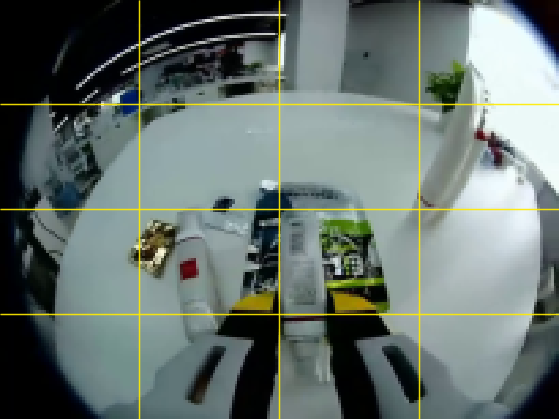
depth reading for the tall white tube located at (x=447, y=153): 12.0 cm
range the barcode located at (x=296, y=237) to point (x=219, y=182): 16.1 cm
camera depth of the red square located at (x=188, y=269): 11.4 cm
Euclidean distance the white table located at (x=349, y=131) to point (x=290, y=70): 248.0 cm
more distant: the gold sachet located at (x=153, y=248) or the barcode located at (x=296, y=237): The gold sachet
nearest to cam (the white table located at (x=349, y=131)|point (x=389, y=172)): Point (x=389, y=172)
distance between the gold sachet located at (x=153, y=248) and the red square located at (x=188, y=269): 8.5 cm
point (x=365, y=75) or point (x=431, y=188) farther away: Point (x=365, y=75)
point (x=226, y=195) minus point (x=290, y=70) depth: -180.6 cm
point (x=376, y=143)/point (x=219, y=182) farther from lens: Point (x=376, y=143)
